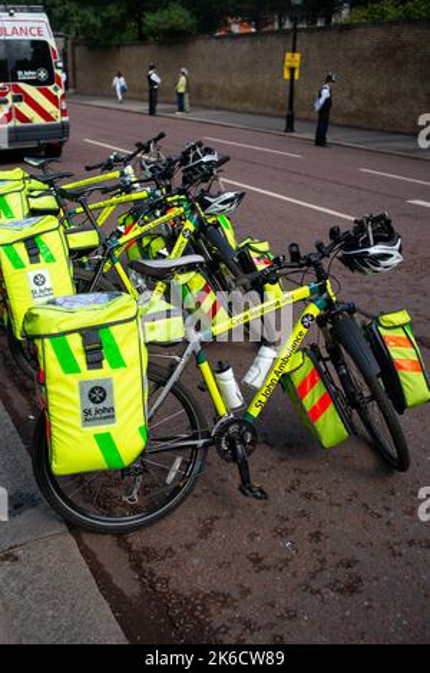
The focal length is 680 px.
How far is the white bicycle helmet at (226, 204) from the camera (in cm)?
519.7
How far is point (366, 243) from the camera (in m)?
3.340
